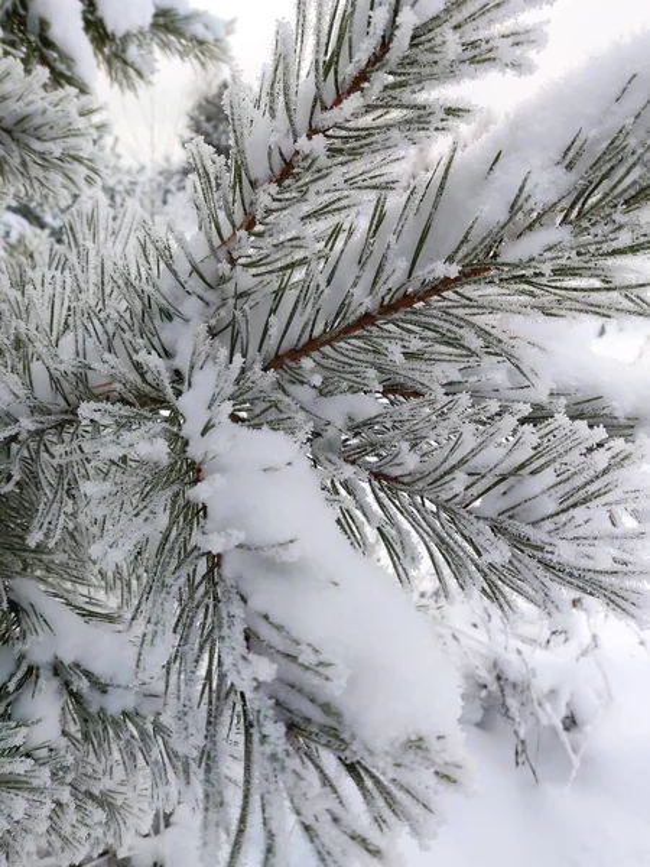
Query: I'm curious how wide the clump of snow @ (x=318, y=578) is.
Result: 6.9 cm
Query: I'm about to grab the brown twig @ (x=374, y=318). How wide is it?
Result: 0.5 cm
Query: How do the brown twig @ (x=374, y=318) and the clump of snow @ (x=318, y=578) compare, which is closer to the camera?
Result: The clump of snow
Query: If you measured straight from the brown twig @ (x=374, y=318) to the clump of snow @ (x=318, y=578) with a ruler, what would you get?
Result: 13.2 cm
